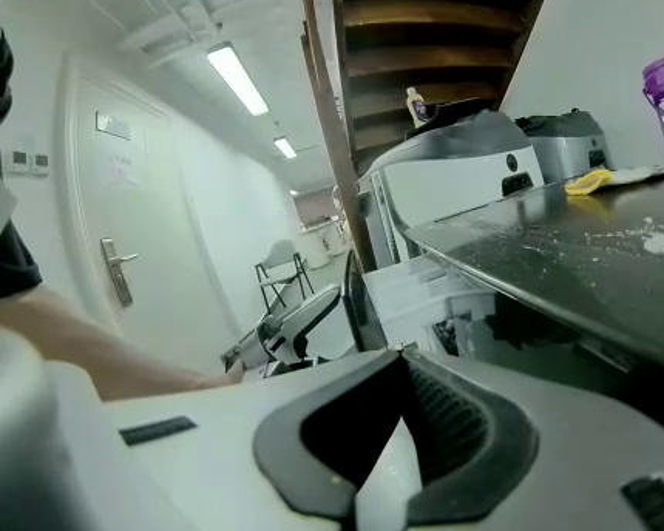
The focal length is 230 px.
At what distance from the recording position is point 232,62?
56.52 inches

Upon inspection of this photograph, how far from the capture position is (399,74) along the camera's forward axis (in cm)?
107.5

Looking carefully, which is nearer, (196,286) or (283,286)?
(196,286)

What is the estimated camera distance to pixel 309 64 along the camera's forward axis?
142.0 cm

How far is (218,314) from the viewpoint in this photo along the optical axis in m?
1.879

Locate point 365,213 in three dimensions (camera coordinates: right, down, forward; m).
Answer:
(0.140, -0.225, 0.998)

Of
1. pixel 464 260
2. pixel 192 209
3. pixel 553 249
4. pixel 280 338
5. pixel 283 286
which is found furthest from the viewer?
pixel 283 286

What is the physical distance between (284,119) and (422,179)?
3.582 metres

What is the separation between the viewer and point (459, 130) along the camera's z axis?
482mm

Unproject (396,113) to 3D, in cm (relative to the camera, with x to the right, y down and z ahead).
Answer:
(39.8, -106.1, 138.0)

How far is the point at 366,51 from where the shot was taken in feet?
3.194

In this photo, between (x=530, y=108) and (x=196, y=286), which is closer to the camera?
(x=530, y=108)

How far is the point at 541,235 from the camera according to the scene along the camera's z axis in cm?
14.2

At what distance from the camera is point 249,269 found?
2671 mm

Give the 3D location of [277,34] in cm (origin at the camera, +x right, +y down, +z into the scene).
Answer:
(-63.4, -197.6, 155.3)

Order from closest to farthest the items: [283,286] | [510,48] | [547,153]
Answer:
1. [547,153]
2. [510,48]
3. [283,286]

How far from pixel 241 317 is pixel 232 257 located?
590mm

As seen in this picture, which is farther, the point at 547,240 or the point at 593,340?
the point at 547,240

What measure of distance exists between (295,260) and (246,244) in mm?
617

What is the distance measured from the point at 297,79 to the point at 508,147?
2.787m

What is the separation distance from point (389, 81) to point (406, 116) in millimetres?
358

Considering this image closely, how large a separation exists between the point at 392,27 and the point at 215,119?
244.5 centimetres

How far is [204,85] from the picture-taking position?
2028mm
